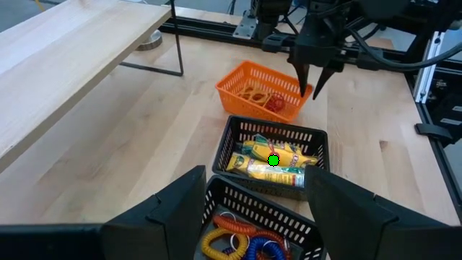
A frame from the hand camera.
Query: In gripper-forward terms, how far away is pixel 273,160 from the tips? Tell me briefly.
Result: Pixel 273,160: 210 millimeters.
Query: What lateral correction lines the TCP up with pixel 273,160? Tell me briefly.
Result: My estimate is 48 millimeters right.
